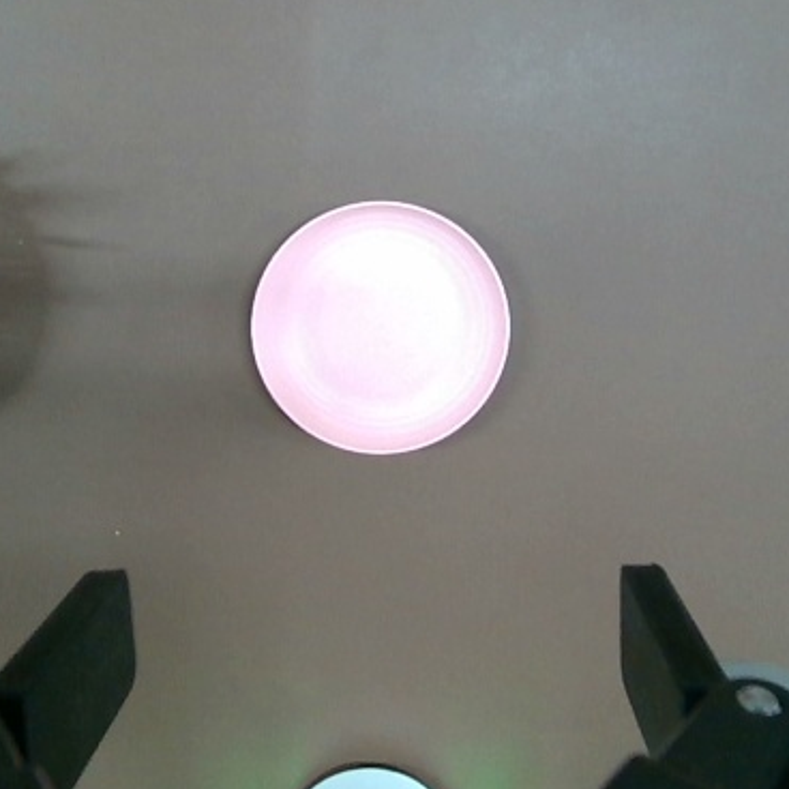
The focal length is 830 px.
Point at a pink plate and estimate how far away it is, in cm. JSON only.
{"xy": [380, 305], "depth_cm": 64.7}
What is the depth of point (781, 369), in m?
0.677
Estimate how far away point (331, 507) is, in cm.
67.8
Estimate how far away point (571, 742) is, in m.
0.714
